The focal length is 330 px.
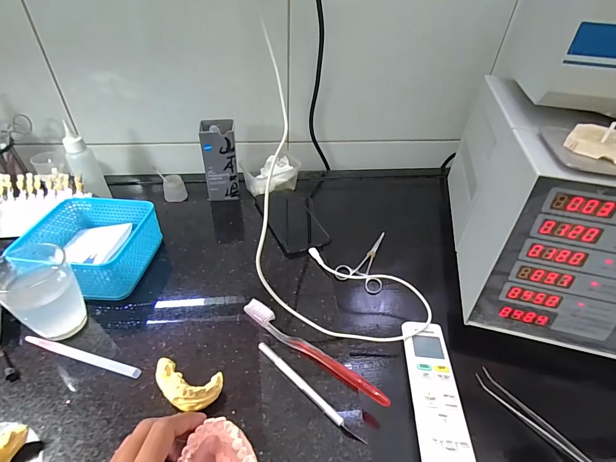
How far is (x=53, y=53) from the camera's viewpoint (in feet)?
2.075

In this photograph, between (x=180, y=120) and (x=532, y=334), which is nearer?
(x=532, y=334)

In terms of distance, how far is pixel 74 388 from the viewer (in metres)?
0.330

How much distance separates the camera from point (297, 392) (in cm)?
33.6

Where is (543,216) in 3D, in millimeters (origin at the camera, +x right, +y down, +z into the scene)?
(231, -14, 325)

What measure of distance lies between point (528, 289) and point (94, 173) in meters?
0.654

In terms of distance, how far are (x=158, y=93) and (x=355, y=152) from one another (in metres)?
0.538

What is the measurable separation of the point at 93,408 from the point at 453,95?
2.745 feet

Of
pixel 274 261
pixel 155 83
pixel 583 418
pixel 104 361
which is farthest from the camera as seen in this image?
pixel 155 83

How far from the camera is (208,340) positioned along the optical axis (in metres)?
0.380

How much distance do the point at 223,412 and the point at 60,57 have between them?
72.2 cm

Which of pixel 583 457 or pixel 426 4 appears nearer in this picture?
pixel 583 457

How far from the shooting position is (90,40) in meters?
0.696

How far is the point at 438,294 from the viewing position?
1.664ft

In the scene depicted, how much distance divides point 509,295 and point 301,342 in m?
0.238

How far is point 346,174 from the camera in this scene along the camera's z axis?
721 mm

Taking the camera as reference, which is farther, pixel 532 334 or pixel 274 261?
pixel 274 261

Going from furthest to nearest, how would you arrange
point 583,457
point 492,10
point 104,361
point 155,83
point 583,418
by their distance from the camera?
point 155,83, point 492,10, point 583,418, point 104,361, point 583,457

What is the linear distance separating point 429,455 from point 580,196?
274 millimetres

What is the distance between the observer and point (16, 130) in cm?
55.1

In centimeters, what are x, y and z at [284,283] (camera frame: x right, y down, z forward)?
(-3.2, 7.0, 44.8)

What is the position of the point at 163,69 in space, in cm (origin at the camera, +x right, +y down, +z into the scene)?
(-37.3, -41.4, 85.5)

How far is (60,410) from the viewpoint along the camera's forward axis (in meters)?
0.313
